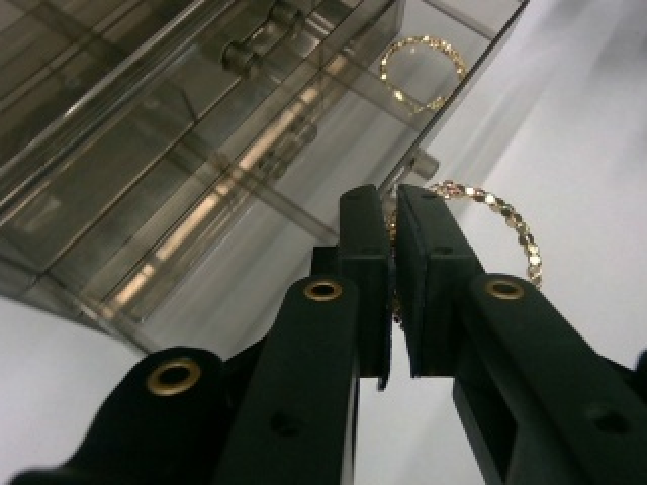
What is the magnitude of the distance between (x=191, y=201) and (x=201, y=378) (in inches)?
5.46

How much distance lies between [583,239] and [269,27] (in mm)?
183

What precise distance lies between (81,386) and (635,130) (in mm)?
320

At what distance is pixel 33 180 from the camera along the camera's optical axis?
0.126 m

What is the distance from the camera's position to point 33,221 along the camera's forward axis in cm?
13.3

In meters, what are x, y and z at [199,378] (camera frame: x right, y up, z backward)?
(-0.017, -0.019, -0.063)

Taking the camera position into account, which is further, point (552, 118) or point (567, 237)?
point (552, 118)

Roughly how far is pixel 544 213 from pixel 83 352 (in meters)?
0.237

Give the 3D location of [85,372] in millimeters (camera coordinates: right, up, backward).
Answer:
(-106, -59, -205)

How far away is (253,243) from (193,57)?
0.100 meters

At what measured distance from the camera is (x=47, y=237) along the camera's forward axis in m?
0.141

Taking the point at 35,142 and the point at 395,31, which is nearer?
the point at 35,142

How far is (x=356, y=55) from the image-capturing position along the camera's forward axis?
24.1 centimetres

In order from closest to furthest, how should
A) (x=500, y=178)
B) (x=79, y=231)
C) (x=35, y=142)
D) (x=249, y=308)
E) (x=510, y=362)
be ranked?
(x=510, y=362), (x=35, y=142), (x=79, y=231), (x=249, y=308), (x=500, y=178)

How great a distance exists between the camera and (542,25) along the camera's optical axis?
0.274m

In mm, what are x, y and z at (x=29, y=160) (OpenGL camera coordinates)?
(-79, 22, -124)

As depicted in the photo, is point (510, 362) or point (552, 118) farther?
point (552, 118)

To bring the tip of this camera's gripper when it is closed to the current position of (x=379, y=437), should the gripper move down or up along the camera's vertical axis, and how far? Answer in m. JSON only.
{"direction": "down", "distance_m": 0.083}

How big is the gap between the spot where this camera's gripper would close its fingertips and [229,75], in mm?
99

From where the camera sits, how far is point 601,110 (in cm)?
24.8

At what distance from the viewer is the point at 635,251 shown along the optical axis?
21.6 cm

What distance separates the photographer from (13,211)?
126mm

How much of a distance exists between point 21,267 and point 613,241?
25.6 cm

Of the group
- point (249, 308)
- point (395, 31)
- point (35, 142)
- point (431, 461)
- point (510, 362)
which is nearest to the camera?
point (510, 362)

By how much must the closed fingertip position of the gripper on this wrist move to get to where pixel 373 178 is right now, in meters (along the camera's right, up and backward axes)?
(0.009, 0.036, -0.126)

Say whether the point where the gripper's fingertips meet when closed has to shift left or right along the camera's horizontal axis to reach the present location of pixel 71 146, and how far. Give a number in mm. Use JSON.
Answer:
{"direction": "left", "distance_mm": 89}

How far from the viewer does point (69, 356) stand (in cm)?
20.8
